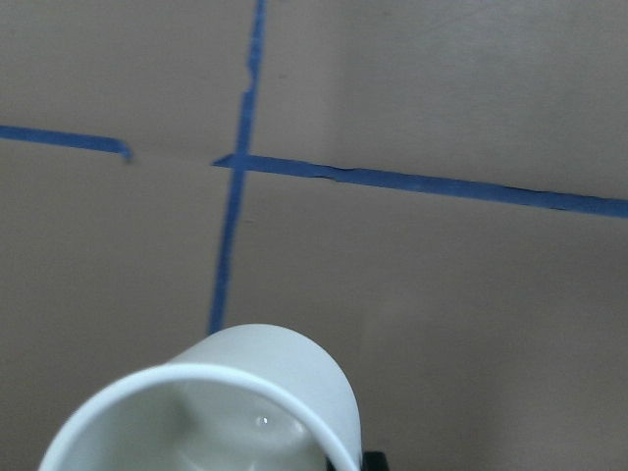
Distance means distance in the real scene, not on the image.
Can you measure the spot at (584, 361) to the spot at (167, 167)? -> Straight line: 11.0 in.
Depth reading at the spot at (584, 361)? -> Close to 9.8 in.
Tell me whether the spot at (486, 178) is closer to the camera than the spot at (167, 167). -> Yes.
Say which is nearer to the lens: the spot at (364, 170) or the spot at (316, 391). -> The spot at (316, 391) is closer to the camera.
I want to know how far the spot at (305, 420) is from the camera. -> Its depth is about 4.9 in.
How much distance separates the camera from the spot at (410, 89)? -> Looks like 10.8 in.
